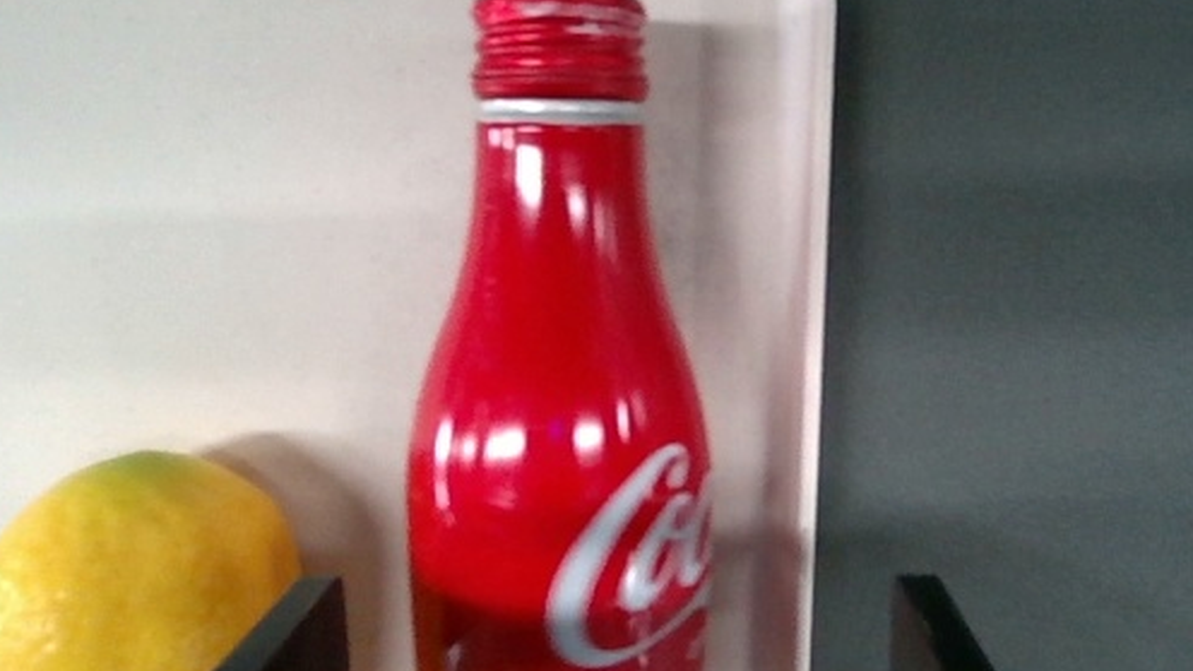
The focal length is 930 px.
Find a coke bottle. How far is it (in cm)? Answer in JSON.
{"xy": [556, 496], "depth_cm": 13.5}
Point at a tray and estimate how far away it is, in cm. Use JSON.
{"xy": [184, 111], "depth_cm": 18.4}
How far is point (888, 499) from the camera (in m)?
0.19
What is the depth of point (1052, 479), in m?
0.19
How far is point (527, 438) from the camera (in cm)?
13.5
